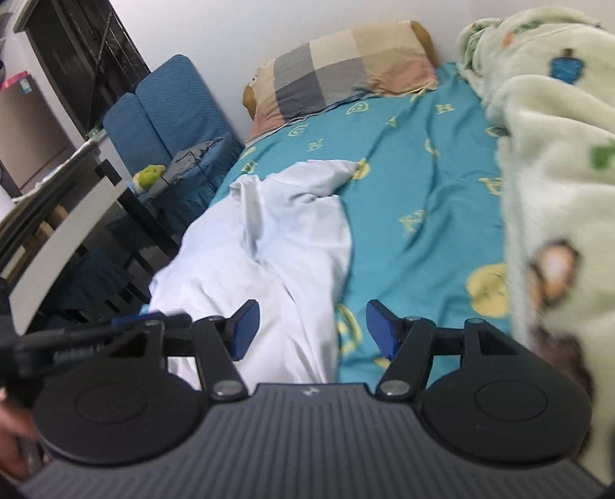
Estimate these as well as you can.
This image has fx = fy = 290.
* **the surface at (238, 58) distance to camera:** 44 inches
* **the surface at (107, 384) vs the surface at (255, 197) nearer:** the surface at (107, 384)
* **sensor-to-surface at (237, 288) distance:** 16 inches
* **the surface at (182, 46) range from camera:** 43 inches
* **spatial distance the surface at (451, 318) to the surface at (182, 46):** 61 inches
